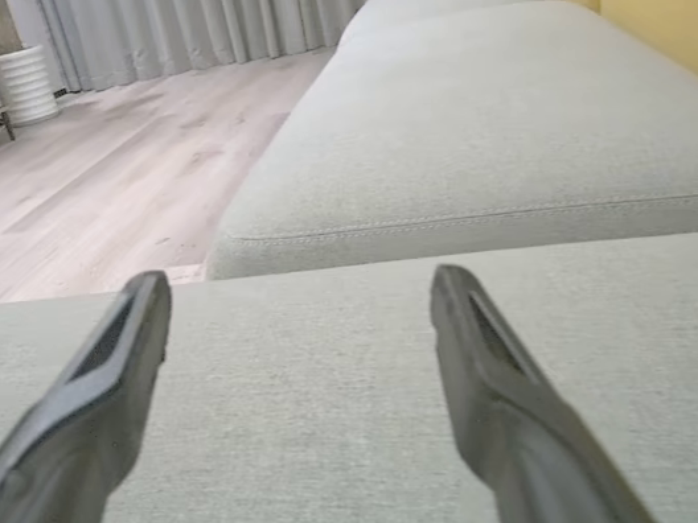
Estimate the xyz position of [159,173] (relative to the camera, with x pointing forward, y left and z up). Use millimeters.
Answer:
(1996, 597, 276)

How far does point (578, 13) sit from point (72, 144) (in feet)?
6.737

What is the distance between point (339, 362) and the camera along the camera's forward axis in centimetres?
32.7

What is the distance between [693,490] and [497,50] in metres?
0.836

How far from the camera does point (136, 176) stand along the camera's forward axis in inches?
79.26

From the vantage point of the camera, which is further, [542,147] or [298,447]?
[542,147]

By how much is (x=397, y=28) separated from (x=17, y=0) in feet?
9.862

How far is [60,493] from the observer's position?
0.231ft

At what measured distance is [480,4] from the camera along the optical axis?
5.080 feet

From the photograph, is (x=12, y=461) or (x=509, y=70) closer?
(x=12, y=461)

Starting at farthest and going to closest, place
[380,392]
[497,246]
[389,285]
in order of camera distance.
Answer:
[497,246], [389,285], [380,392]

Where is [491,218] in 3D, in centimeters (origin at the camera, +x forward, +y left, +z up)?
(57.5, -12.1, 3.7)

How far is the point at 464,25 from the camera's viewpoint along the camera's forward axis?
49.17 inches

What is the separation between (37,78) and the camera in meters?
3.088

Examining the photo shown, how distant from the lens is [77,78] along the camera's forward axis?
378.5 cm

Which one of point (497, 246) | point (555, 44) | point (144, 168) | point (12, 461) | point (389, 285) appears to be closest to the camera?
point (12, 461)

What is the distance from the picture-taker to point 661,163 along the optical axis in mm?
575

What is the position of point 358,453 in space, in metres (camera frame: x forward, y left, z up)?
(0.267, -0.003, -0.078)

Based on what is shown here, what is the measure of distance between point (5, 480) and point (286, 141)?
751 mm

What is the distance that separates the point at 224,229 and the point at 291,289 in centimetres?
25.9

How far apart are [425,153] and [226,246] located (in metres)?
0.216

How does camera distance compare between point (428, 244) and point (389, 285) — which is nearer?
point (389, 285)

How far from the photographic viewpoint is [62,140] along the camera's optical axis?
2.689m
